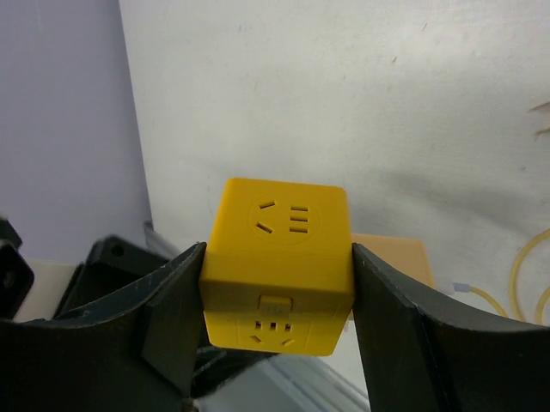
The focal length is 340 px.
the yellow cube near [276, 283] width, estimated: 0.06 m
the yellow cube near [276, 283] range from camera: 0.12 m
